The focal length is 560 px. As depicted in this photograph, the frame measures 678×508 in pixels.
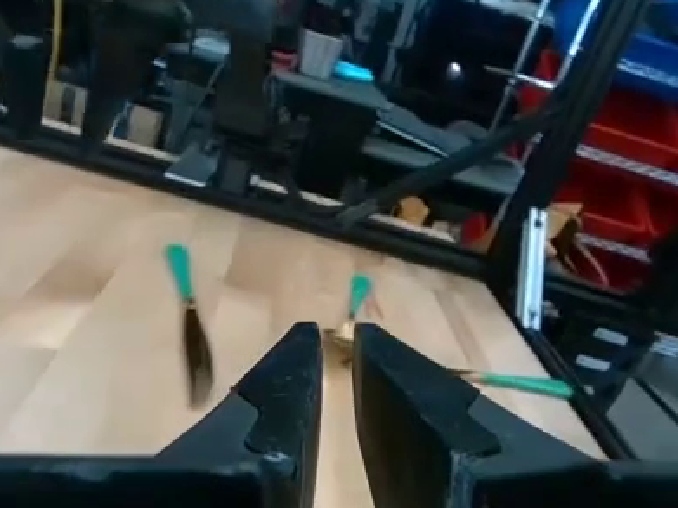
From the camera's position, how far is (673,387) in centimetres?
280.7

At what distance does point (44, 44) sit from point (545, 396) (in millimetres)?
479

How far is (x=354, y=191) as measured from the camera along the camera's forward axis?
1.061m

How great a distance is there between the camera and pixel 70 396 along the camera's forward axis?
315 millimetres

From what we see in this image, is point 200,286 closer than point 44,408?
No

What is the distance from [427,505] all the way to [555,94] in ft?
2.238

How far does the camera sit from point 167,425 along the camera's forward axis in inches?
12.75

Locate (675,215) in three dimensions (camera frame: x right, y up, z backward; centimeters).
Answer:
(135.0, 15.5, -244.2)

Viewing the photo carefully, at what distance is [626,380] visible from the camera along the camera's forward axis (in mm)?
804

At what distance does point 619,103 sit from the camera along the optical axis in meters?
2.342

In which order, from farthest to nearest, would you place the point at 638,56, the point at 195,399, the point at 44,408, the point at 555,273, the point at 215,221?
1. the point at 638,56
2. the point at 555,273
3. the point at 215,221
4. the point at 195,399
5. the point at 44,408

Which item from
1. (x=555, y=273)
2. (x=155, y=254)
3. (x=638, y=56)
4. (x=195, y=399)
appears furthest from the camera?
(x=638, y=56)

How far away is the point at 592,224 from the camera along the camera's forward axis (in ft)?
7.810

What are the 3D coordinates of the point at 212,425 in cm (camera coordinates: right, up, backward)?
(-1.5, -2.0, -6.5)

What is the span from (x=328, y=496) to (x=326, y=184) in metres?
0.774

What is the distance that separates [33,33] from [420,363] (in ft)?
0.814

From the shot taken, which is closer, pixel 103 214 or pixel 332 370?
pixel 332 370

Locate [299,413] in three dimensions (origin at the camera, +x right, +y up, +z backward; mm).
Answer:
(-5, -20, -69)

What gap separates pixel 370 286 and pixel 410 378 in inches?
21.14

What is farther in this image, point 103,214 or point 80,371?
point 103,214

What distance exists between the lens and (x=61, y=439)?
0.285m

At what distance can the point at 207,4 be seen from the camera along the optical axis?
0.232 m

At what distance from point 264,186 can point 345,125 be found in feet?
1.071
